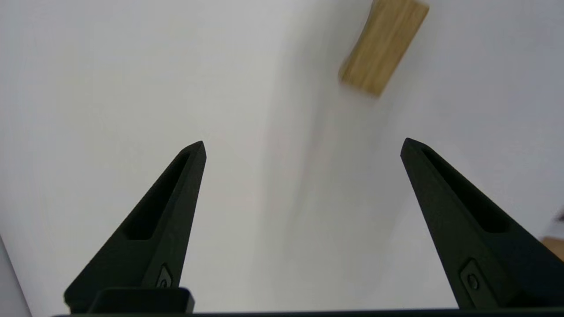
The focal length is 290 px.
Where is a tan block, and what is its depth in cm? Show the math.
Pixel: (383, 46)
Opposite edges: (362, 32), (404, 53)
Span in pixels = √((404 − 362)² + (53 − 32)²) = 47 px
Actual span ≈ 2.9 cm
Depth = focal length × actual span / span in pixels = 290 × 2.9 / 47 = 17.9 cm
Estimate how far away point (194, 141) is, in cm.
25.6
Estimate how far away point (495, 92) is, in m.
0.205
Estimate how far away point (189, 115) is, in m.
0.245
